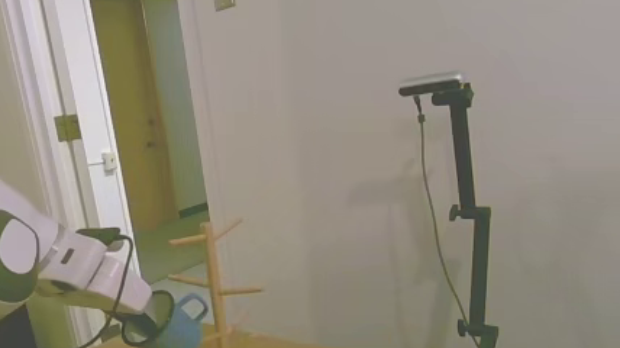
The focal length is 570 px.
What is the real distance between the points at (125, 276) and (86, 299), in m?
0.095
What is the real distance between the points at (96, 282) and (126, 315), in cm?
11.8
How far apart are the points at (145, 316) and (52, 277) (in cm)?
17.1
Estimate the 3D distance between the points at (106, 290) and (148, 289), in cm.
5.5
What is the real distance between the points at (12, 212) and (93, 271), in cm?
11.0
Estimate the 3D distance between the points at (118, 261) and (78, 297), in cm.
11.0
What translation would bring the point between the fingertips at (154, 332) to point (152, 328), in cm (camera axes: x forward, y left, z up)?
-1.2, 0.0, 0.8
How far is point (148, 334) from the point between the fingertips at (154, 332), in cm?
1.9
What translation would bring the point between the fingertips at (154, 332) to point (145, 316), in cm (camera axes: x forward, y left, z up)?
-2.7, 0.8, 2.6
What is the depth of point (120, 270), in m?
0.682
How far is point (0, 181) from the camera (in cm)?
64.5
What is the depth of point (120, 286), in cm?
67.9
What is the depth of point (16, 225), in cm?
61.5
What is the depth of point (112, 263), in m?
0.681
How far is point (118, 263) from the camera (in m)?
0.683
